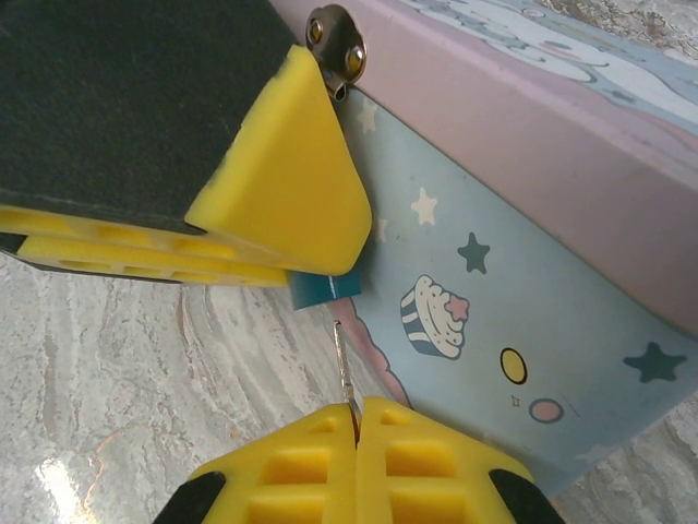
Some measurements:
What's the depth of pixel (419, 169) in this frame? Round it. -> 8 cm
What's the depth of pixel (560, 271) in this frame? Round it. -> 6 cm
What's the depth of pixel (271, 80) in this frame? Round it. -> 6 cm
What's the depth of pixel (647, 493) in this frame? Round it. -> 15 cm
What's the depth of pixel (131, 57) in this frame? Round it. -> 6 cm
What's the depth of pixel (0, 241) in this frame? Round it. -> 8 cm
